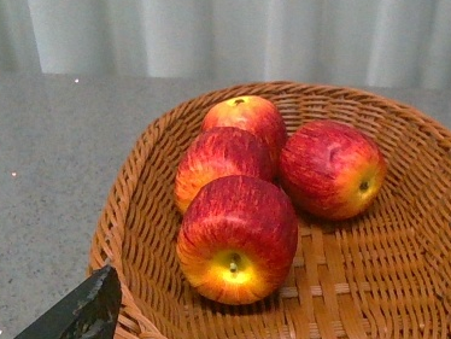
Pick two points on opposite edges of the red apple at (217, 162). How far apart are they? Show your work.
Real size ≈ 6.4 cm
Edges: (175, 178), (264, 146)
Size in pixels = √((264 - 175)² + (178 - 146)²) = 95 px
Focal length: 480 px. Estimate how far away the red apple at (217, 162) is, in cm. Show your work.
Depth = focal length · real size / size in pixels = 480 · 6.4 / 95 = 32.3 cm
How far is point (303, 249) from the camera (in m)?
0.330
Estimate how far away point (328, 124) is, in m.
0.351
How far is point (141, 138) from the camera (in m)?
0.350
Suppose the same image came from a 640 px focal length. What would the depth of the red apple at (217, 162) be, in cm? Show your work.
Depth = focal length · real size / size in pixels = 640 · 6.4 / 95 = 43.1 cm
